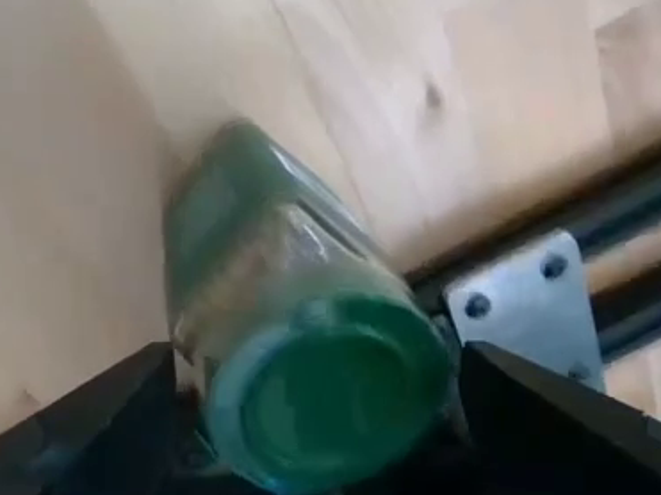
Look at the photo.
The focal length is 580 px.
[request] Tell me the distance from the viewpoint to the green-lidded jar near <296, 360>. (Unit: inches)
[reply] 3.8 inches.
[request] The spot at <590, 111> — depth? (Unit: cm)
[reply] 21.6 centimeters.
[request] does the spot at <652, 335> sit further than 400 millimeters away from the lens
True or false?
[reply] False.
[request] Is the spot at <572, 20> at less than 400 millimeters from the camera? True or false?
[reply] True.
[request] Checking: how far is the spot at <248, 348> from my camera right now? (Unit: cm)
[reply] 9.4 centimeters.
